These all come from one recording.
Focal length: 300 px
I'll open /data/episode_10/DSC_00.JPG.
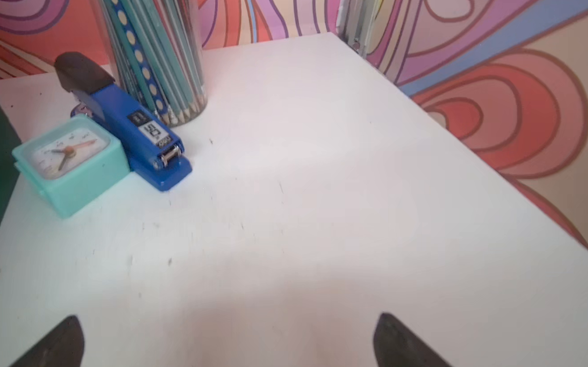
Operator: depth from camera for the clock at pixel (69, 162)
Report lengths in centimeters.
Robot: 18.5
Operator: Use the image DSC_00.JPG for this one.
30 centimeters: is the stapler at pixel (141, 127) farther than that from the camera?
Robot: nope
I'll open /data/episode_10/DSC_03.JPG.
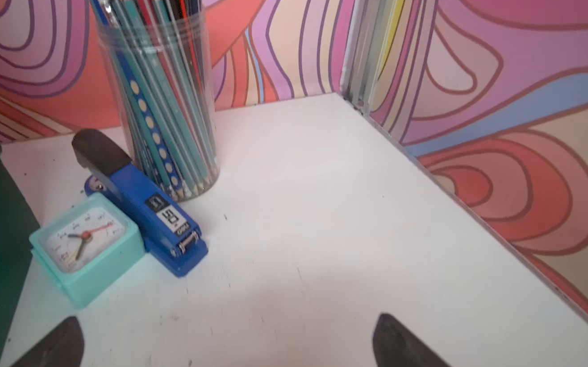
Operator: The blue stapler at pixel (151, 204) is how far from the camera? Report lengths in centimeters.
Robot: 20.9
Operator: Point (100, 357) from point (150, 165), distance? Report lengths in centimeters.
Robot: 13.5
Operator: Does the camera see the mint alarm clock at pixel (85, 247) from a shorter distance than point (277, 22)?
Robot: yep
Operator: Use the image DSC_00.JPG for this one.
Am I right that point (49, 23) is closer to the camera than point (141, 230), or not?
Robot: nope
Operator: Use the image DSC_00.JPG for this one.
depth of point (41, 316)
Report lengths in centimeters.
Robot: 14.5
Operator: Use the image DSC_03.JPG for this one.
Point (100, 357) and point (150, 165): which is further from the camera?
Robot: point (150, 165)
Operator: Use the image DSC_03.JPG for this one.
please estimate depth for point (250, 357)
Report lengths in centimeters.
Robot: 18.6
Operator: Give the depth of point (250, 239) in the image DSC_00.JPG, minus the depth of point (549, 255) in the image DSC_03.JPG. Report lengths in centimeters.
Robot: -10.5
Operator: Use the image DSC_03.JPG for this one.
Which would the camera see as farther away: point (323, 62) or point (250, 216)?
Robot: point (323, 62)
